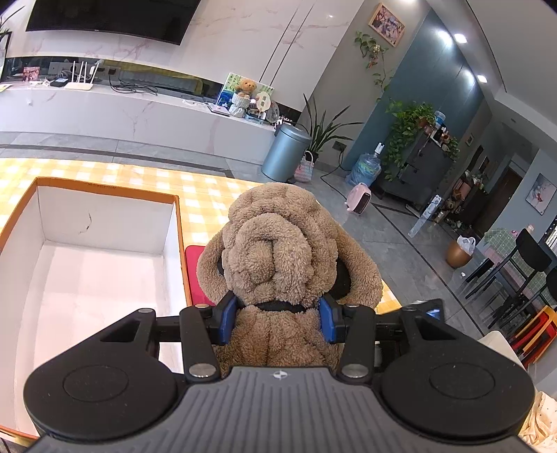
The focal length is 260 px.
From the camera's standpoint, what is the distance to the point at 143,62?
130.1 centimetres

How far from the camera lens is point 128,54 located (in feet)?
3.953

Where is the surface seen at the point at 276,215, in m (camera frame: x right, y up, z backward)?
(-0.001, 0.008, -0.129)

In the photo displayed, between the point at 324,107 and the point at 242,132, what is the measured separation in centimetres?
90.2

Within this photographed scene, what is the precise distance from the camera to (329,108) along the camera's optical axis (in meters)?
2.187

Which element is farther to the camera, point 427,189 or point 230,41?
point 427,189

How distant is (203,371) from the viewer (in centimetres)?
6.0

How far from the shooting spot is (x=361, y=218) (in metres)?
2.092

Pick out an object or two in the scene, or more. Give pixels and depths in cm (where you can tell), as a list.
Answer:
- red strip (192, 278)
- brown plush toy dog (282, 258): 11.9 cm

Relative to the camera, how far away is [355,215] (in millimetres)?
2067

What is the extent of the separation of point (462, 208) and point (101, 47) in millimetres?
5488

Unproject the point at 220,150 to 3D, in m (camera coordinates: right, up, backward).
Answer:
(-0.419, 0.581, -1.765)

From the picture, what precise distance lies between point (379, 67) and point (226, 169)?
1.817 m

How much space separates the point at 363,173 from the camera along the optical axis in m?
2.623

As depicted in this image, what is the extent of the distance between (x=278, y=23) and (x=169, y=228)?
190.7 centimetres

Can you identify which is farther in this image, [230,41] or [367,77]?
[367,77]

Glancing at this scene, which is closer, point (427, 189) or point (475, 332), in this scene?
point (475, 332)

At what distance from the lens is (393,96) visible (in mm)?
2293
